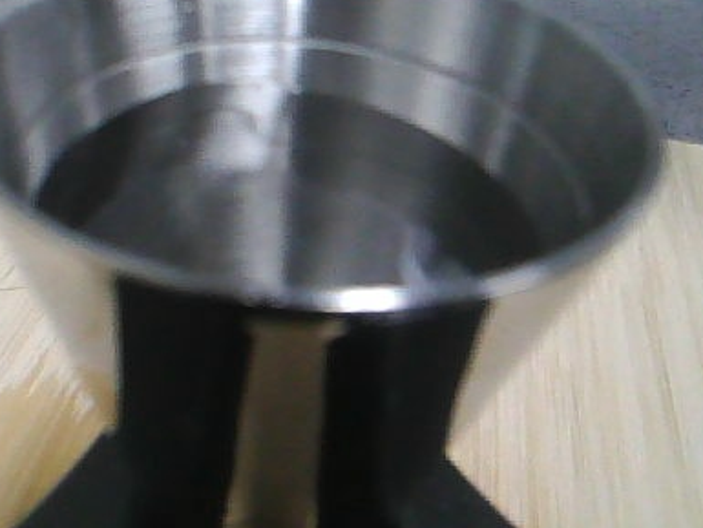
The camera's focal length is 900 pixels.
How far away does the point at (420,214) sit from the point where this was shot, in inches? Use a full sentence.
Looking through the camera, the point at (420,214) is about 3.4in away.
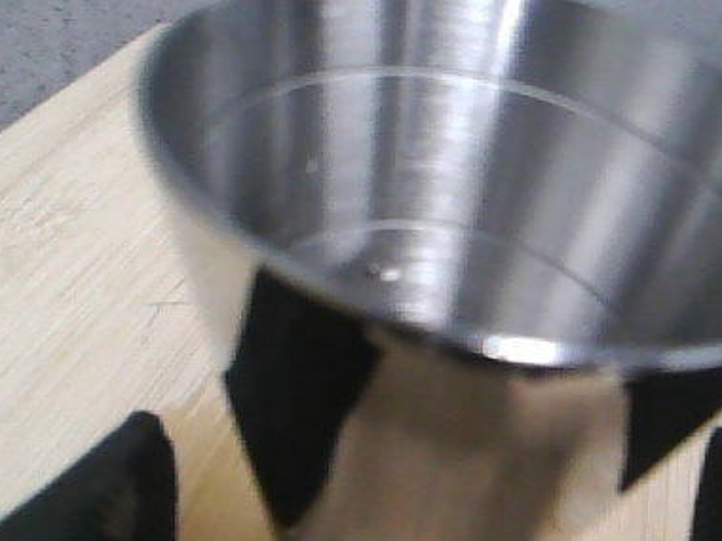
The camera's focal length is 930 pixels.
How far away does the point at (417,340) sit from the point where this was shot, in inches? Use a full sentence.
Looking through the camera, the point at (417,340) is about 2.6in away.
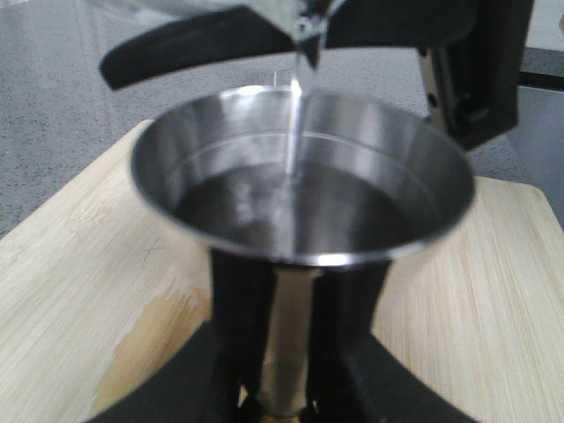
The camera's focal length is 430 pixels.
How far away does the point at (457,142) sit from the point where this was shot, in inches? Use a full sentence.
Looking through the camera, the point at (457,142) is about 4.7in away.
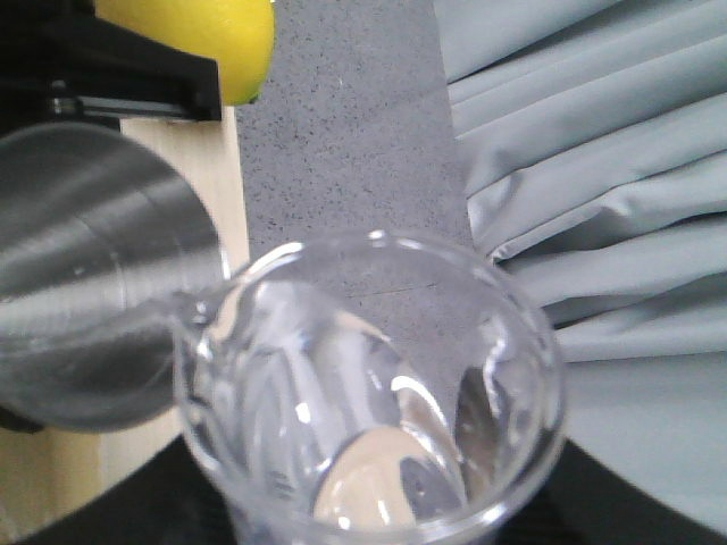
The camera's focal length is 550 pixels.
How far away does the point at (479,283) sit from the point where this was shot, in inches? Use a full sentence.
Looking through the camera, the point at (479,283) is about 6.6in away.
